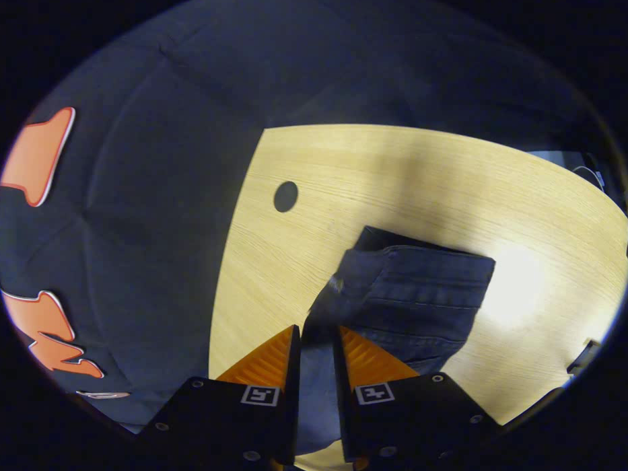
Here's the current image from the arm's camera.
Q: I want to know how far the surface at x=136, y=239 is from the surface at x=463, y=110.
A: That's roughly 0.904m.
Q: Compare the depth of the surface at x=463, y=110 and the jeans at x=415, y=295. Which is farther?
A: The surface at x=463, y=110 lies farther out.
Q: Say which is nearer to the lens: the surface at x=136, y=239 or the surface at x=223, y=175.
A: The nearer one is the surface at x=136, y=239.
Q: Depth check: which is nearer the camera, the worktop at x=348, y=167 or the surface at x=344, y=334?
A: The surface at x=344, y=334.
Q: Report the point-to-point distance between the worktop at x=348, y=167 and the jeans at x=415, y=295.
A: Looks like 0.195m.
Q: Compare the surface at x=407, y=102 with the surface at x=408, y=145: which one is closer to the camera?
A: The surface at x=408, y=145, I think.
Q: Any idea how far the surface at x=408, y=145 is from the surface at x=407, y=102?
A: Straight line: 0.394m.
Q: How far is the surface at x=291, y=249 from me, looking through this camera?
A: I'd estimate 0.312m.
